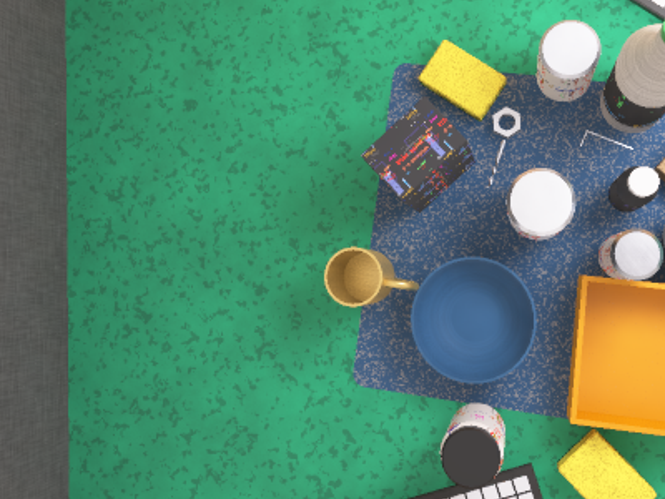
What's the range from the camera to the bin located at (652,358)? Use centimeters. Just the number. 91.6
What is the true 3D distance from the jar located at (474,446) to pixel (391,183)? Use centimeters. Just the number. 27.9
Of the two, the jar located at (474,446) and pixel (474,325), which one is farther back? pixel (474,325)
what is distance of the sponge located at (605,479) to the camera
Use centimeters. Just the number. 89.7
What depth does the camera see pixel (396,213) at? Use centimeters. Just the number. 99.3
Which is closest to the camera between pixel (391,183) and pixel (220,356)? pixel (391,183)
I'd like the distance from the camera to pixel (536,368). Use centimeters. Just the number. 94.9
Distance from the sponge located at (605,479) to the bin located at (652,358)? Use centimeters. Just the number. 14.7
